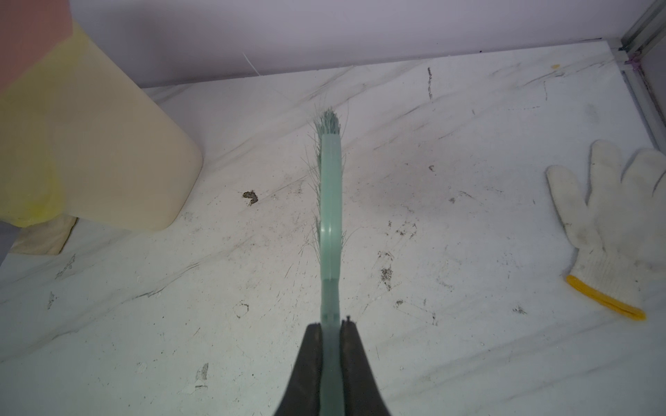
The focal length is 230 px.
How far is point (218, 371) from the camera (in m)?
0.319
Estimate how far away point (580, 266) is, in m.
0.276
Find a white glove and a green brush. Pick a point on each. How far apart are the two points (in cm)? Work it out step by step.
White glove: at (607, 246), depth: about 27.7 cm
Green brush: at (329, 373), depth: about 7.7 cm
Difference across the image: about 33.0 cm
Depth difference = 27.7 - 7.7 = 20.0 cm
Total distance = sqrt(difference across the image^2 + depth difference^2) = sqrt(33.0^2 + 20.0^2) = 38.6 cm
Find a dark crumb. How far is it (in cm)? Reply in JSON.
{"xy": [248, 194], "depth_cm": 41.3}
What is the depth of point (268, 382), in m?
0.302
